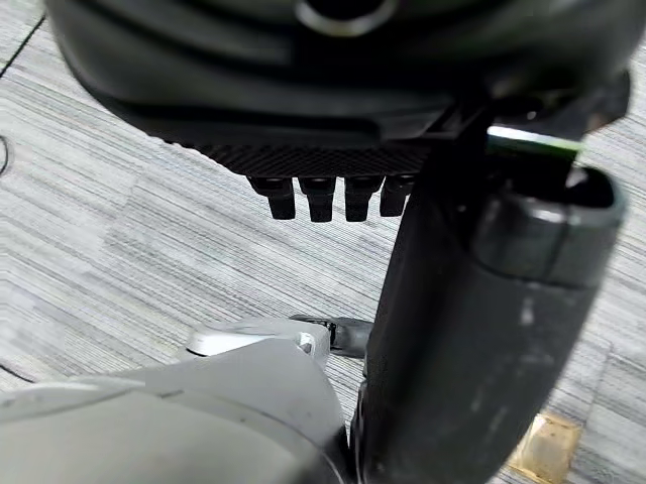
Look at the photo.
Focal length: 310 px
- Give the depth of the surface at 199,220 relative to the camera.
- The surface at 199,220 sits about 61.0 cm away.
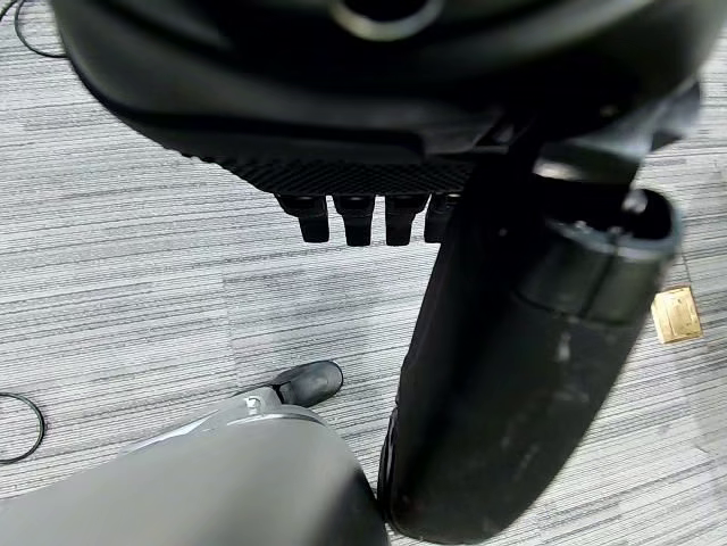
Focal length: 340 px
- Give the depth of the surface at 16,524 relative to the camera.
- The surface at 16,524 sits about 7.4 cm away.
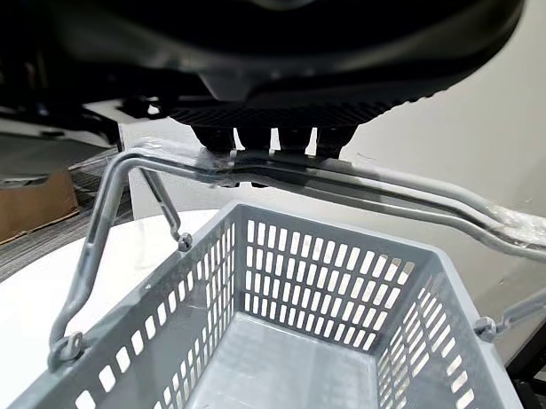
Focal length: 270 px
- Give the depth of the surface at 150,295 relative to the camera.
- The surface at 150,295 sits about 17.3 cm away.
